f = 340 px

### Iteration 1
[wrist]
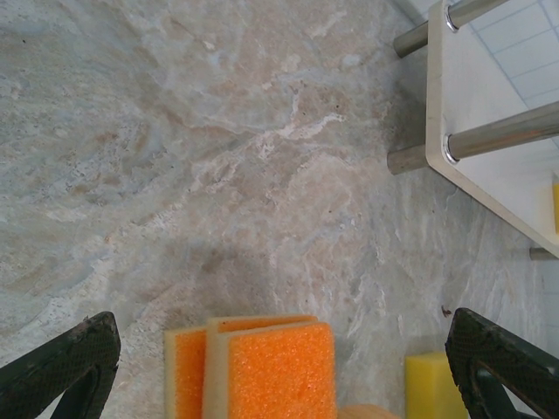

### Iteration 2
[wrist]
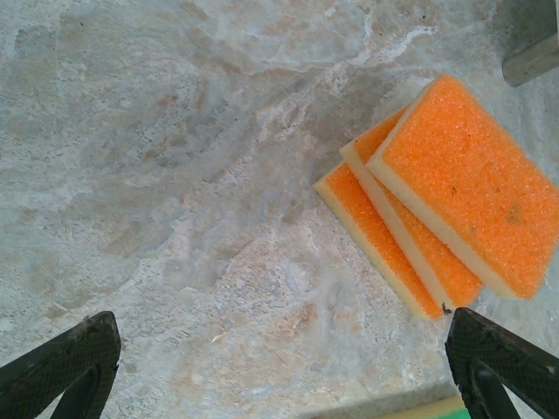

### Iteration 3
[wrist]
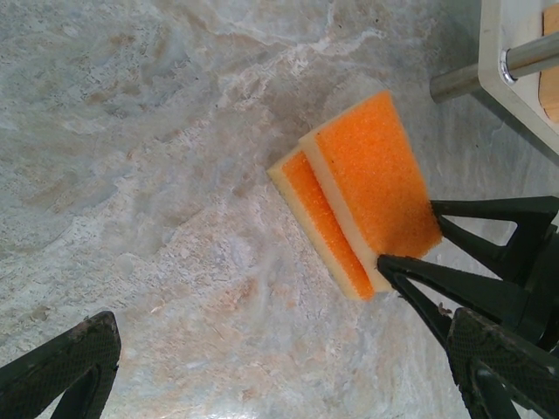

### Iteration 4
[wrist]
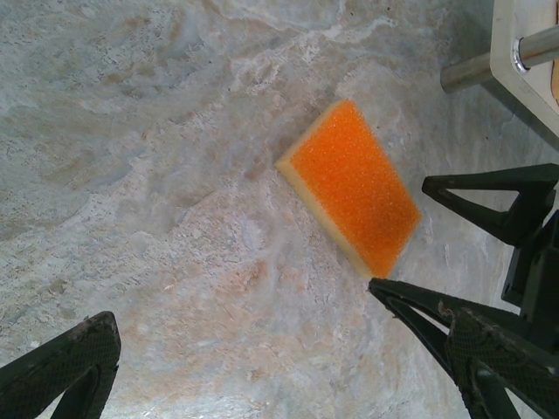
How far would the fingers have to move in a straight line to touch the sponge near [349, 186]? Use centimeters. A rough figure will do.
Approx. 15 centimeters.
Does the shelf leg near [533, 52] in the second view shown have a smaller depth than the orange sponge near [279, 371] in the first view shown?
No.
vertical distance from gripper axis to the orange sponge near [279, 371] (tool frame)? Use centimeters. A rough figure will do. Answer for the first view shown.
Down: 8 centimeters.
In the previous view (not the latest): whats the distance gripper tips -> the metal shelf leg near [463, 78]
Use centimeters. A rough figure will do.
Approx. 31 centimeters.
